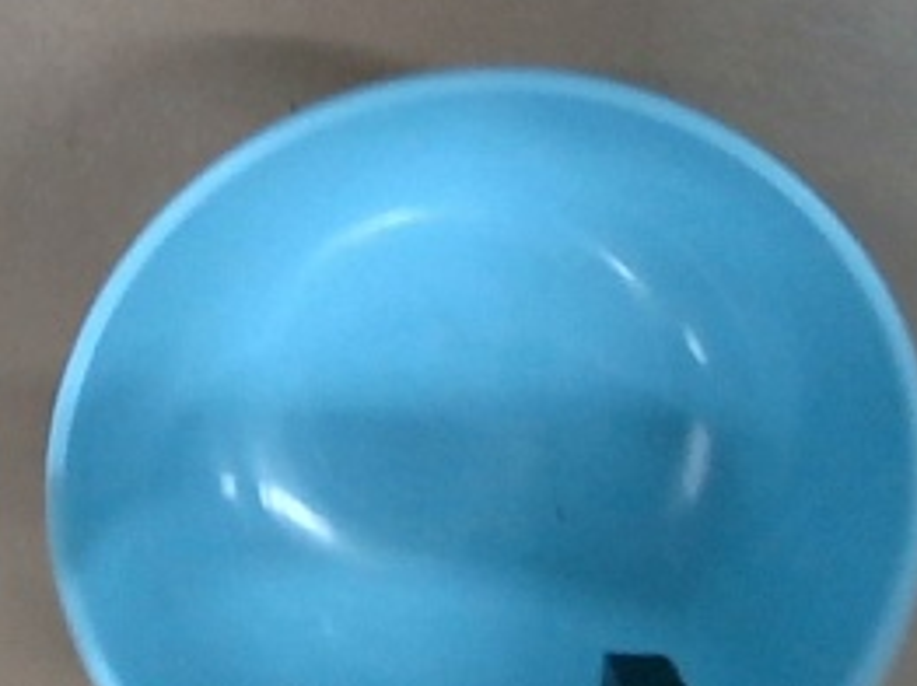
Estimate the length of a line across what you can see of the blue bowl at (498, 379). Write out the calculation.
Real size: about 13.5 cm
Opposite edges: (91, 675), (883, 286)
Size in the image = sqrt((883 - 91)^2 + (675 - 286)^2) = 882 px
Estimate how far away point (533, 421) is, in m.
0.25
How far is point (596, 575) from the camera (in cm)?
24.8
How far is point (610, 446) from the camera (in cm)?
24.7
